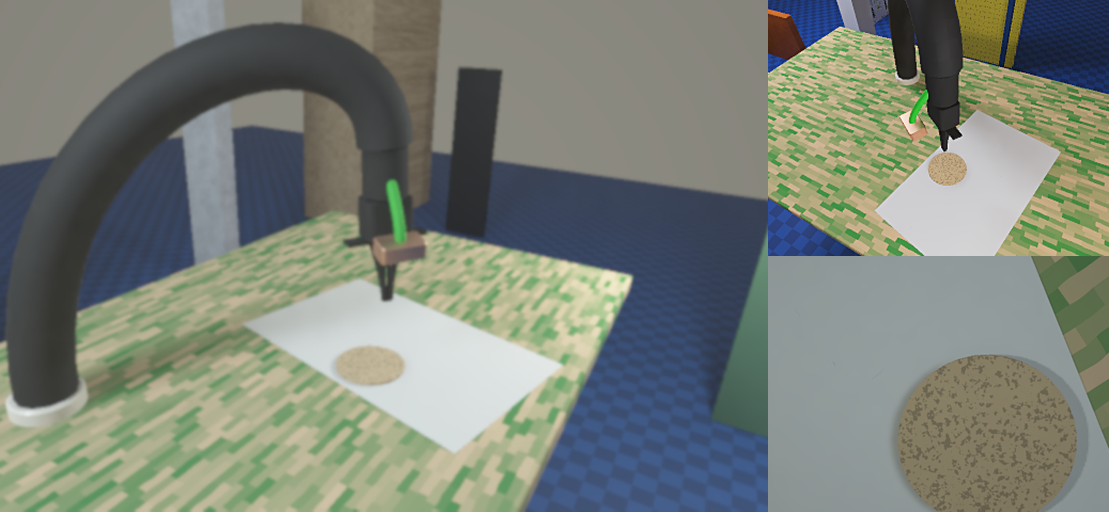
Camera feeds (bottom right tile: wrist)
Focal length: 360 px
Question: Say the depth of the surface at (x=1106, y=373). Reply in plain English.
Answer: 196 mm.

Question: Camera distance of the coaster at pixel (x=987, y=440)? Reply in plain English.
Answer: Approximately 207 mm.

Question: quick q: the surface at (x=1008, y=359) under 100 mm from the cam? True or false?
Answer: False

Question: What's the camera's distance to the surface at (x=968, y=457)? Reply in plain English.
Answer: I'd estimate 210 mm.

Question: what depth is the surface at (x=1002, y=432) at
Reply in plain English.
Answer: The surface at (x=1002, y=432) sits about 205 mm away.

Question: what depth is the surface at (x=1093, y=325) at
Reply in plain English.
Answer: I'd say 192 mm.

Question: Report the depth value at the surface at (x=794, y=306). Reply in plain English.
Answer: Somewhere near 209 mm.

